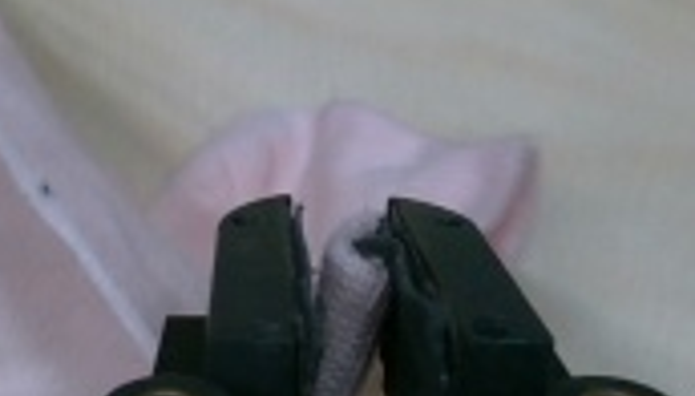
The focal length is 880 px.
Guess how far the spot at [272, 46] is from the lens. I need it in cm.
The spot at [272, 46] sits about 17.5 cm away.

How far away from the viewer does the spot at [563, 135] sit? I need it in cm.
Maybe 16.3 cm.

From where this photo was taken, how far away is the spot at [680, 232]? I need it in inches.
About 6.0 in.

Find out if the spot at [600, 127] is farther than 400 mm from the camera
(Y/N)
N

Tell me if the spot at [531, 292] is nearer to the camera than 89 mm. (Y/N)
N

